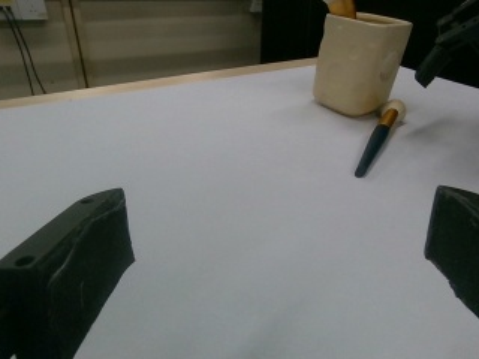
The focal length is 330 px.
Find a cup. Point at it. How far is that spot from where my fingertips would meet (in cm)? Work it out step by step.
Where the fingertips would meet: pixel (273, 201), depth ~ 11.4 cm
Cup: pixel (362, 44), depth ~ 35.7 cm
Ahead = object depth - fingertip depth = 35.7 - 11.4 = 24.3 cm
Right of the fingertips ~ 12.0 cm
Down from the fingertips ~ -15.8 cm
Straight-line distance = sqrt(ahead**2 + right**2 + down**2) = sqrt(24.3**2 + 12.0**2 + (-15.8)**2) = 31.4 cm
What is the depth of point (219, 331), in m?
0.17
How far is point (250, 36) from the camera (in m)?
1.77
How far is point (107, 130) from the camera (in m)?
0.33
